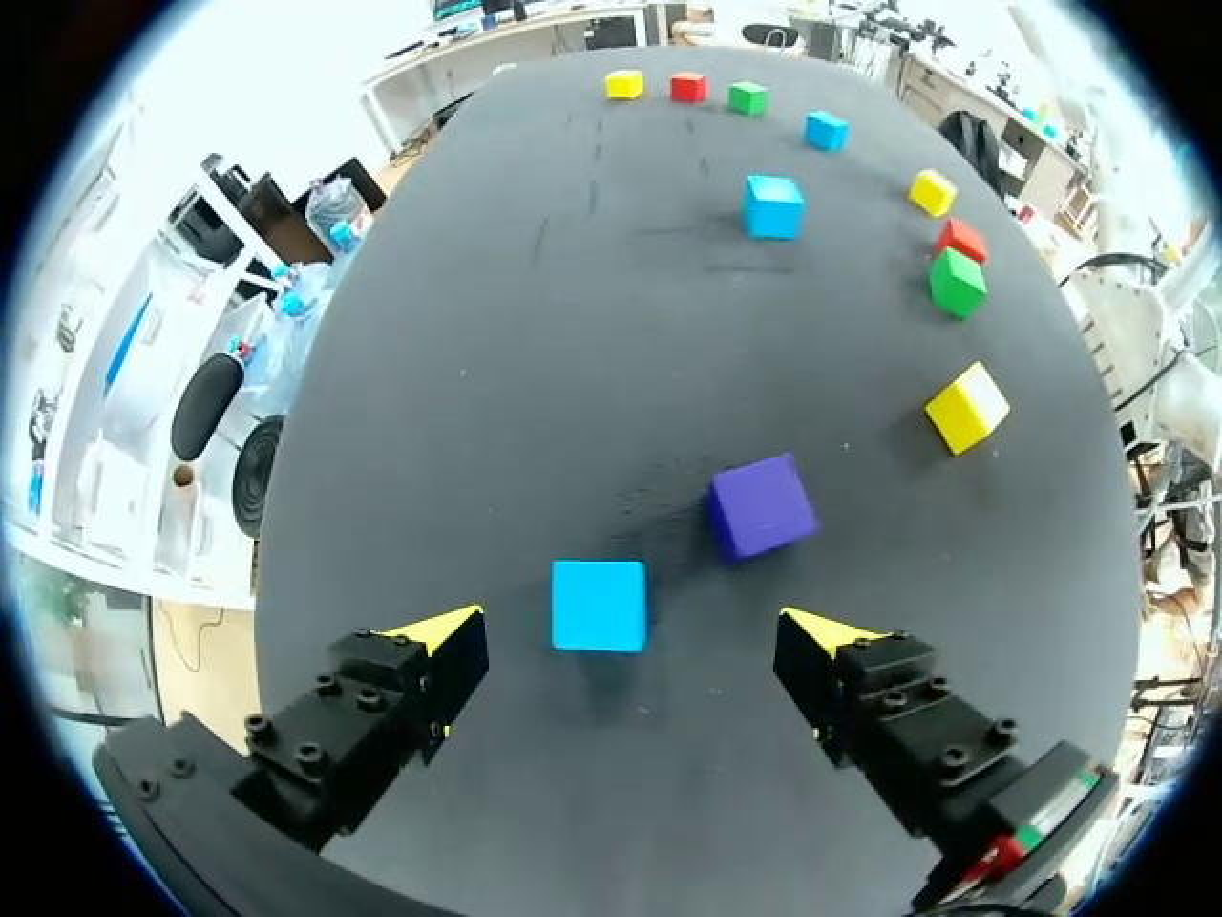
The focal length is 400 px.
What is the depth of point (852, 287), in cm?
19.5
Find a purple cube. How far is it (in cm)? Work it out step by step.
Pixel: (762, 505)
Endpoints: (745, 467), (773, 548)
Apparent span = sqrt((773 - 745)^2 + (548 - 467)^2) = 86 px
Actual span ≈ 3.0 cm
Distance from the camera = focal length * actual span / apparent span = 400 * 3.0 / 86 = 14.0 cm
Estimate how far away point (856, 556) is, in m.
0.15
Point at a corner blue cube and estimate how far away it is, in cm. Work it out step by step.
Pixel: (596, 604)
Endpoints: (550, 606), (646, 606)
Apparent span = 646 - 550 = 96 px
Actual span ≈ 3.2 cm
Distance from the camera = focal length * actual span / apparent span = 400 * 3.2 / 96 = 13.3 cm
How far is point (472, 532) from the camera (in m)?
0.17
